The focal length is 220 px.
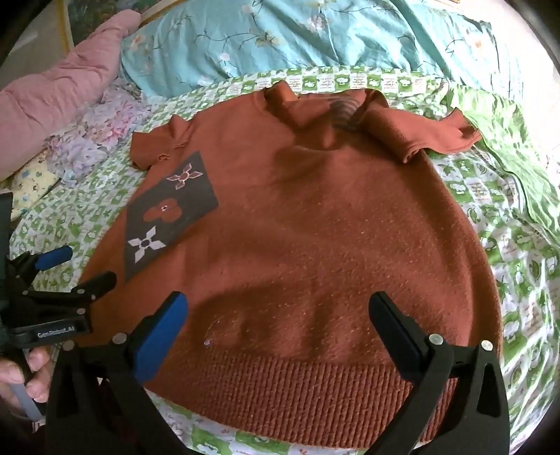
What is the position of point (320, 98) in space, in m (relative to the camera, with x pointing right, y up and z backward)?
(0.089, 0.275, -0.383)

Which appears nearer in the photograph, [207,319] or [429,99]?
[207,319]

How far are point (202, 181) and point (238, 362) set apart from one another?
0.219m

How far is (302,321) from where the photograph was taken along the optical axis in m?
0.148

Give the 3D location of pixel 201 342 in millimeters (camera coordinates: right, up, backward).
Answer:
(-60, -87, -148)

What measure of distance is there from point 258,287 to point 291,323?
0.039 metres

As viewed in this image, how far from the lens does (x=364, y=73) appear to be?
1.364ft

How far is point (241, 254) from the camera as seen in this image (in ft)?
0.608

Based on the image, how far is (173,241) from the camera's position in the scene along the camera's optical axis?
0.201 meters

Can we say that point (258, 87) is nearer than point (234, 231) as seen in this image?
No

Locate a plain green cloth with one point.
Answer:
(508, 140)

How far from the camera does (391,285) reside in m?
0.148

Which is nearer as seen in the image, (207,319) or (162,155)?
(207,319)

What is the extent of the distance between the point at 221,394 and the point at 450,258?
0.721 feet

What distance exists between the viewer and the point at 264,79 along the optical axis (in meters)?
0.495

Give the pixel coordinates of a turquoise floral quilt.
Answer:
[315,35]

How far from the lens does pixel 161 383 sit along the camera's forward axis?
4.89 inches

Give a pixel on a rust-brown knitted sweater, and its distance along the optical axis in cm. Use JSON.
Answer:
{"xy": [315, 228], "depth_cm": 19.5}

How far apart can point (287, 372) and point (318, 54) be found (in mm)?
678

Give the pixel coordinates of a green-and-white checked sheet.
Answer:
[508,245]

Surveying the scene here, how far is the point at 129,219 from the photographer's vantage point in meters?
0.239
